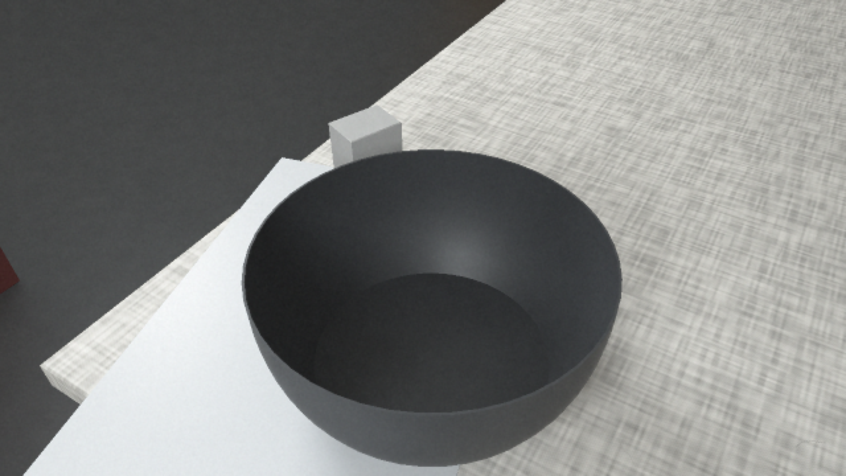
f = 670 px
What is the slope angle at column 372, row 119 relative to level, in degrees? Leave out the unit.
0
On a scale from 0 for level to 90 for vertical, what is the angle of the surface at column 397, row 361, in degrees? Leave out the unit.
0
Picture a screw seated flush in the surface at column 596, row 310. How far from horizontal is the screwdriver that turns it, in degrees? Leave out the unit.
13
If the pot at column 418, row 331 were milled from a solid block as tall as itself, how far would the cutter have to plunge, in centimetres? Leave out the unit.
10.3
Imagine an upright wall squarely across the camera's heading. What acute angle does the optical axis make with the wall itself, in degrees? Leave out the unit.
48
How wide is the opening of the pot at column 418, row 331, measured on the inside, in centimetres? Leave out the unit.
23.7
